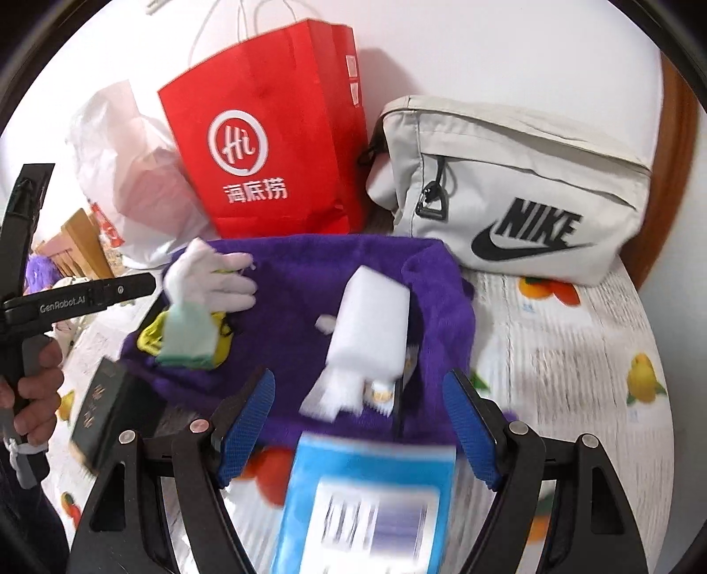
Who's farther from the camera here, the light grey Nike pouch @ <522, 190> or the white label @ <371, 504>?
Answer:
the light grey Nike pouch
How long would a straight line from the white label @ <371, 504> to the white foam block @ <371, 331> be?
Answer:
11.6 cm
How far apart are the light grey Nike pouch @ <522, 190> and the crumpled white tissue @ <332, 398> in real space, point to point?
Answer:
24.5 cm
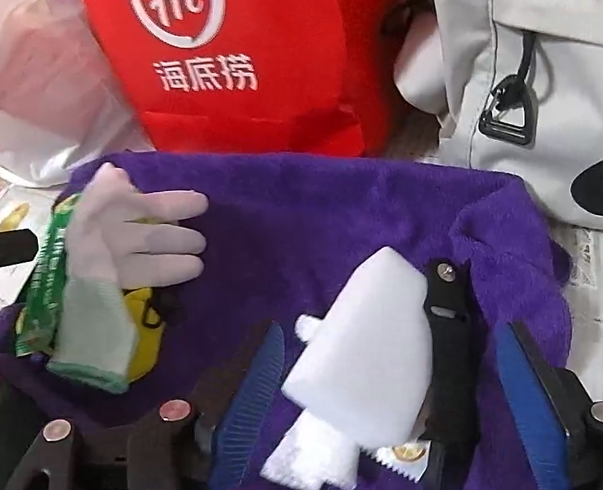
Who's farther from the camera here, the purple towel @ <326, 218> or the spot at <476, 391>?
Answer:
the purple towel @ <326, 218>
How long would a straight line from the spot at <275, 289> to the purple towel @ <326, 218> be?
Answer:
5.9 cm
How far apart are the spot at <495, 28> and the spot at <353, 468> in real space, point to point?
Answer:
23.4 cm
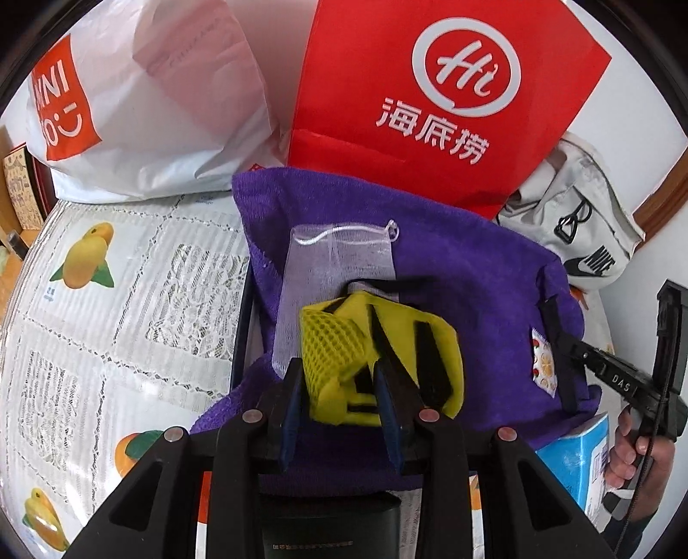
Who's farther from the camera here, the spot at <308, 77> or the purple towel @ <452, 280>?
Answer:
the purple towel @ <452, 280>
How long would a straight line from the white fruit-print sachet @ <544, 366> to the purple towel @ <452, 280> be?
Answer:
13.9 cm
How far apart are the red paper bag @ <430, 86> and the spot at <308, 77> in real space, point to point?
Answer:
9.0 cm
